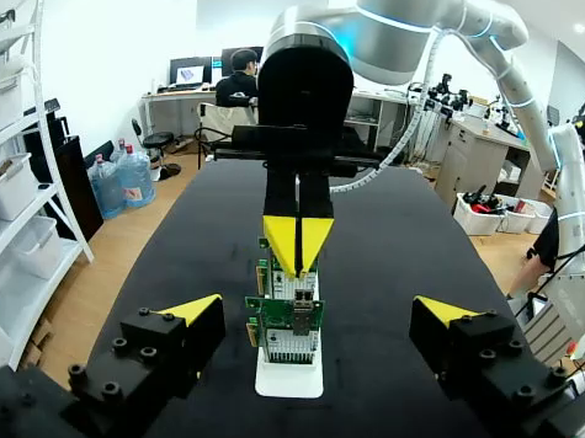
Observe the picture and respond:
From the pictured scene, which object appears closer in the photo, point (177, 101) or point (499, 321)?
point (499, 321)

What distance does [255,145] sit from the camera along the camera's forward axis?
193 millimetres

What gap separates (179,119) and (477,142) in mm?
3322

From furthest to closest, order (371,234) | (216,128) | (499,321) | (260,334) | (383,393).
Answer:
(216,128) → (371,234) → (383,393) → (260,334) → (499,321)

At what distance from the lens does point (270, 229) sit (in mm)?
176

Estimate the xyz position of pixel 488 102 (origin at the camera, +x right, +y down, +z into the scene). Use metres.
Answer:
(2.313, -1.376, 2.204)

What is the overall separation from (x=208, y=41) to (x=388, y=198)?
3.14 m

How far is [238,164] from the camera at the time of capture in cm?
76.3

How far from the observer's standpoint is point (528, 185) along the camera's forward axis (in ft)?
5.40

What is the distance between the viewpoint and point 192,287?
0.39m

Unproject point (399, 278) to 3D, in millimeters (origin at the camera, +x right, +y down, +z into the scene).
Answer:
(182, 105, 412)

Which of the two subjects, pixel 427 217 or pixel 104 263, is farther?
pixel 104 263

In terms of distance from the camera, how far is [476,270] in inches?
16.27

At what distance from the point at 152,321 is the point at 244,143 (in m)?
0.15

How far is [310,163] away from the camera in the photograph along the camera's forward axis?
0.656 ft

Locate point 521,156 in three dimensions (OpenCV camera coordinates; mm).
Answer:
(2074, -543, 1623)

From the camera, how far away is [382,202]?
24.05 inches

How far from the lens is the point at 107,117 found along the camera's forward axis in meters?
1.85

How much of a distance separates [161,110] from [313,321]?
3405 mm

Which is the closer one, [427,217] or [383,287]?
[383,287]

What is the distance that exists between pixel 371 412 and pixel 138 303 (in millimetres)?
364

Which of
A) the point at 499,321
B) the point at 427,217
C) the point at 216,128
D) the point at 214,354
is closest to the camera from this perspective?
the point at 499,321

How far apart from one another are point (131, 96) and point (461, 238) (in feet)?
9.72
